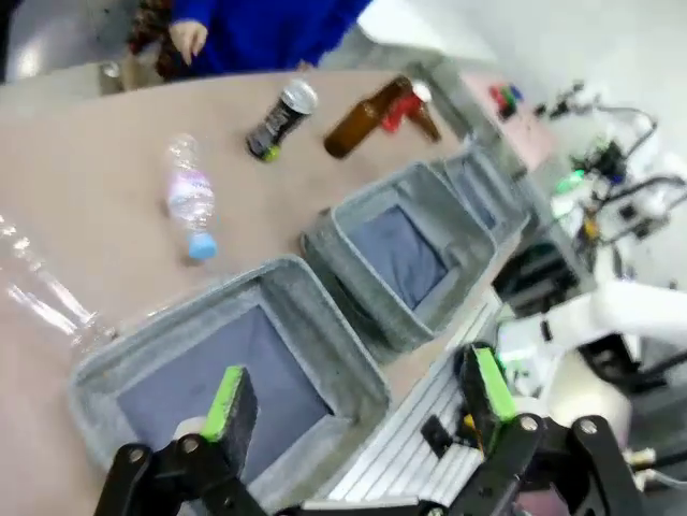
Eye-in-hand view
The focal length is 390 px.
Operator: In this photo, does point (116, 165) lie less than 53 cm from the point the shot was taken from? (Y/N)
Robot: Y.
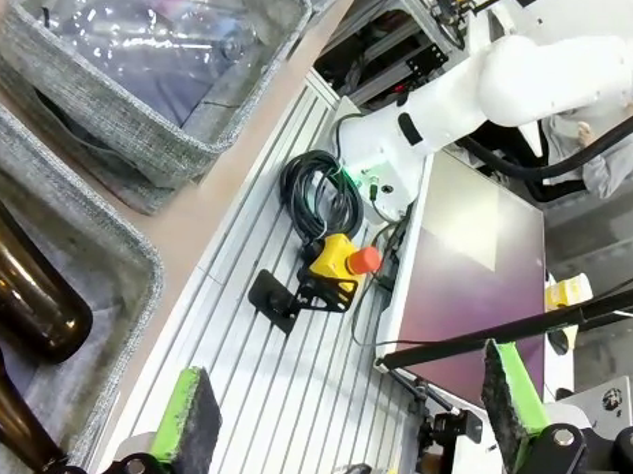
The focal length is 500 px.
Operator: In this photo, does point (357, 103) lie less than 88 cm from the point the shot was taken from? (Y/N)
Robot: N.
